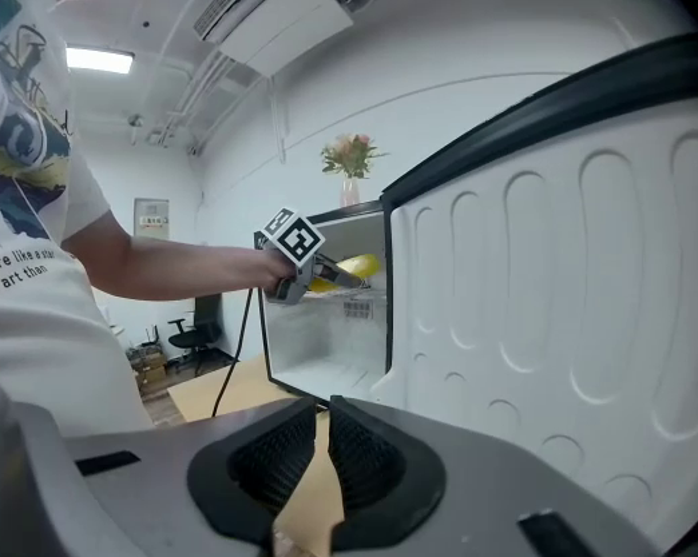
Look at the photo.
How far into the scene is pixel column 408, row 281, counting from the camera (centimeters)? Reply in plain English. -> 25.4 centimeters.
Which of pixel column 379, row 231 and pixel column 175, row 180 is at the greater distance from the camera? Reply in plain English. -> Pixel column 175, row 180.
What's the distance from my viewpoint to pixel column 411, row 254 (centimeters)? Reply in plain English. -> Approximately 25.1 centimeters.
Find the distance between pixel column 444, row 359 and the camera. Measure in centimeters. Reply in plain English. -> 20.3 centimeters, roughly.
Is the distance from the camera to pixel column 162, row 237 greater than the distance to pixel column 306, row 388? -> Yes
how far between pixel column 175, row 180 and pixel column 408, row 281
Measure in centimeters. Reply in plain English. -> Roughly 321.9 centimeters in a straight line.
